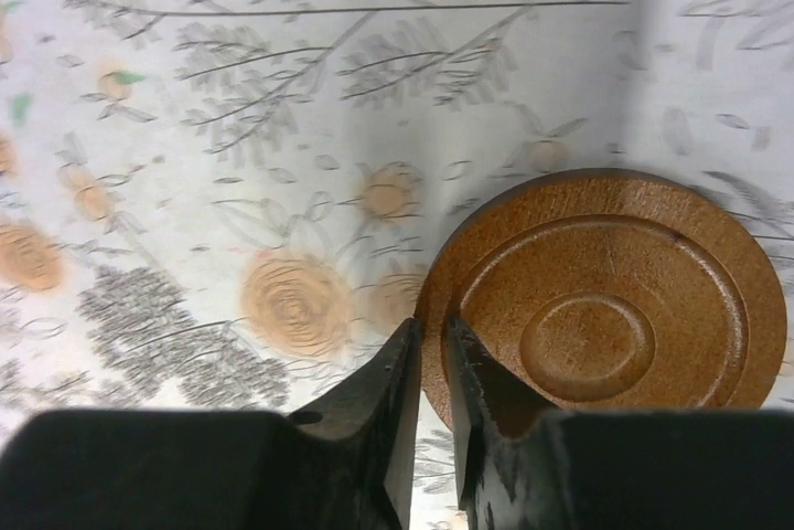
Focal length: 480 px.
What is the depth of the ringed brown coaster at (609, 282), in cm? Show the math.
True span: about 10.2 cm
Edge pixels: (418, 304), (777, 281)
Span in pixels = sqrt((777 - 418)^2 + (304 - 281)^2) = 360 px
Depth = focal length * true span / span in pixels = 480 * 10.2 / 360 = 13.6 cm
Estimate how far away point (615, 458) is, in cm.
3.2
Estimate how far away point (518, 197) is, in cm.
13.4
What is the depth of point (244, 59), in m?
0.136
